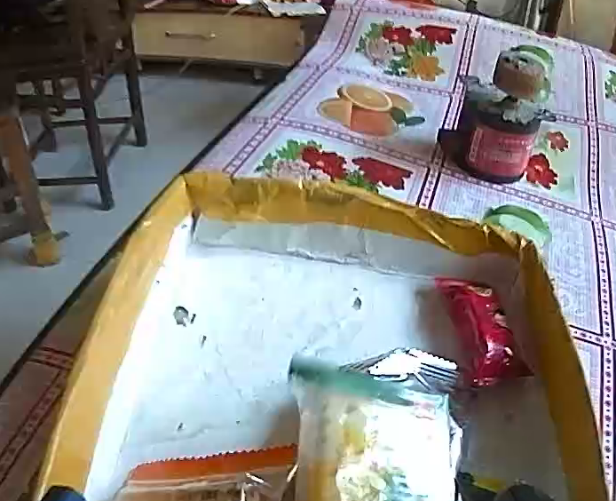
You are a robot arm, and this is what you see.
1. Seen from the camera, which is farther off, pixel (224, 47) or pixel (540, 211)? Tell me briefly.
Pixel (224, 47), I'd say.
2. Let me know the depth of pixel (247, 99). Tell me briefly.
83.1 in or so.
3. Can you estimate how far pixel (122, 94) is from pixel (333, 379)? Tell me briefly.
~79.7 in
